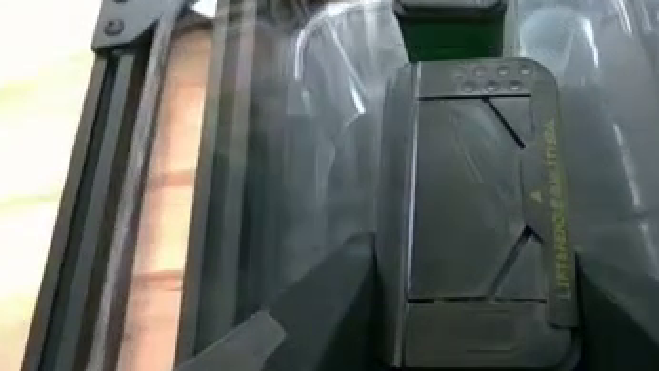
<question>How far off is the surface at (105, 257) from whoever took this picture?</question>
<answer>approx. 25 cm</answer>
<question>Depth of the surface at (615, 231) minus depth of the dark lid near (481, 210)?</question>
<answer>approx. 12 cm</answer>
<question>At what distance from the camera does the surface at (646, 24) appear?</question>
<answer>approx. 24 cm</answer>
